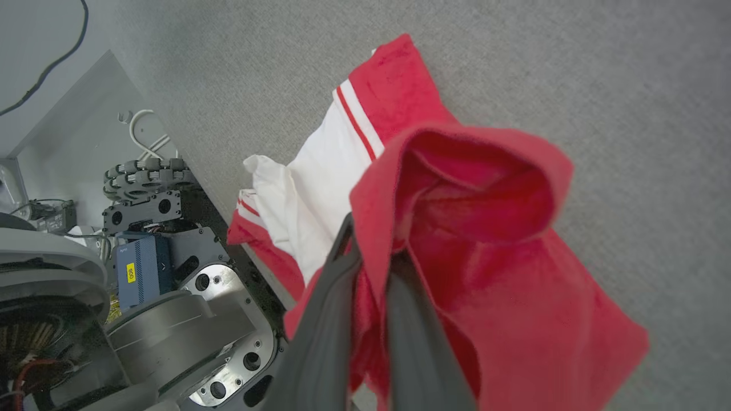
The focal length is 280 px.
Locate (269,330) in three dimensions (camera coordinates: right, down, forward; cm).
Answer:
(-12.6, 17.1, 37.3)

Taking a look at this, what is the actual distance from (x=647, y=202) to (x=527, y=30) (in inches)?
4.86

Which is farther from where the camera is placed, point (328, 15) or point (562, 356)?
point (328, 15)

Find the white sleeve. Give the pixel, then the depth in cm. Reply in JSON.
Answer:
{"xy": [313, 189], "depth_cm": 19.9}

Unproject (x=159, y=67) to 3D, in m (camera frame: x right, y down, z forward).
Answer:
(-0.182, -0.120, 0.243)

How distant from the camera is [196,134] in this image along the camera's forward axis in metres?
0.228

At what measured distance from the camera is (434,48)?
182 mm

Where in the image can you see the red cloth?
(491,245)

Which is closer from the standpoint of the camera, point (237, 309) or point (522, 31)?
point (522, 31)

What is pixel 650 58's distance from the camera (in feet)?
0.516

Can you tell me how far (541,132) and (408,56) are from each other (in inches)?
3.75

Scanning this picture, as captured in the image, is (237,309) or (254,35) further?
(237,309)

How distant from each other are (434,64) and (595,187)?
0.120 m

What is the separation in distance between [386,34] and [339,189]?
4.35 inches

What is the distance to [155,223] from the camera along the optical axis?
0.417 meters

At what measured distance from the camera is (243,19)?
0.220 m

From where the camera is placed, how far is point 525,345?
0.162 meters

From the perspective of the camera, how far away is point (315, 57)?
201 mm

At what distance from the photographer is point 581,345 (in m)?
0.155
